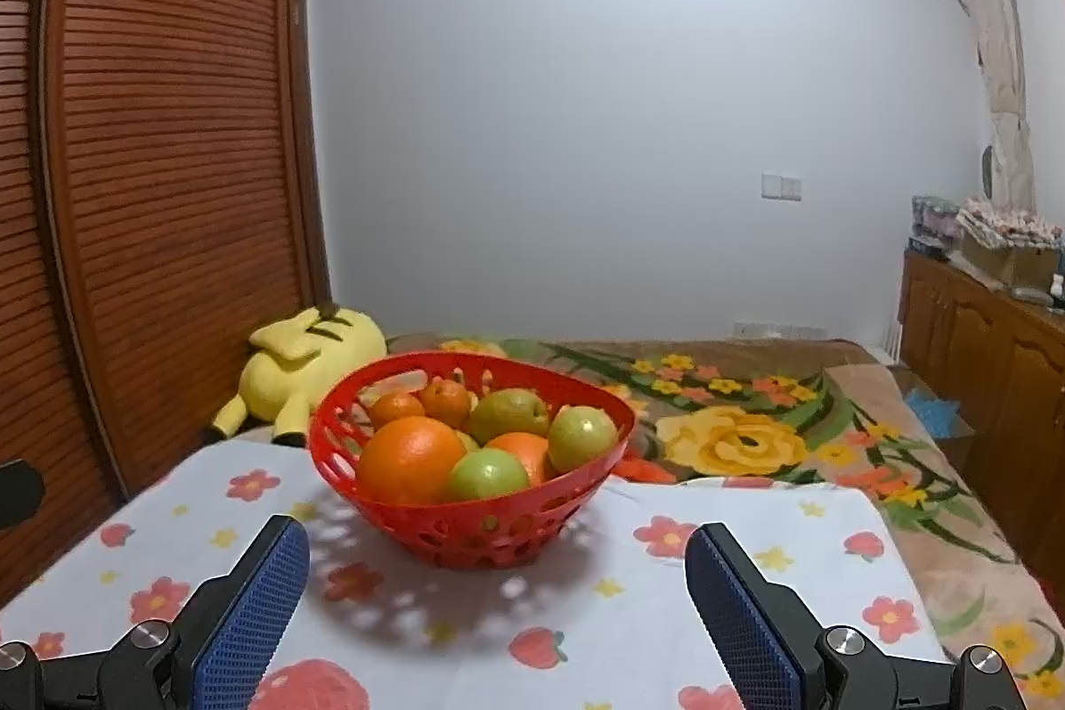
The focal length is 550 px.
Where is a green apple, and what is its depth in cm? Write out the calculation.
Pixel: (582, 432)
Endpoints: (548, 448), (610, 418)
Apparent span = √((610 − 548)² + (448 − 418)²) = 69 px
Actual span ≈ 4.5 cm
Depth = focal length × actual span / apparent span = 550 × 4.5 / 69 = 35.9 cm
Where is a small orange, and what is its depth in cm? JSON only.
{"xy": [410, 457], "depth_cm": 34.3}
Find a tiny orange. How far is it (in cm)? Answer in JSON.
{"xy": [444, 396], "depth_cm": 46.2}
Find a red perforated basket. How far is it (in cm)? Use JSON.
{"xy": [483, 533], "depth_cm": 31.4}
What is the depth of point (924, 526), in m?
0.686
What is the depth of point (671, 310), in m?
2.175
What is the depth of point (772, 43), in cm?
163.4
